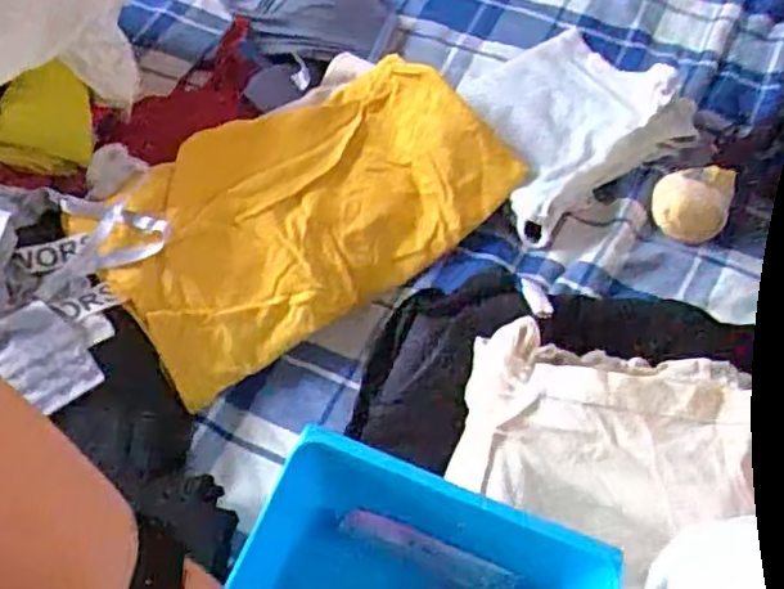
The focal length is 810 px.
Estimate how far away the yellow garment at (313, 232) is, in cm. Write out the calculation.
Edge pixels: (130, 315), (467, 104)
Physical span ≈ 32.2 cm
Span in pixels = √((467 - 130)² + (315 - 104)²) = 398 px
Depth = focal length · physical span / span in pixels = 810 · 32.2 / 398 = 65.5 cm
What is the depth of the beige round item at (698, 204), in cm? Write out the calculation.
Edge pixels: (649, 204), (731, 204)
Physical span ≈ 6.9 cm
Span in pixels = 731 - 649 = 82 px
Depth = focal length · physical span / span in pixels = 810 · 6.9 / 82 = 68.2 cm
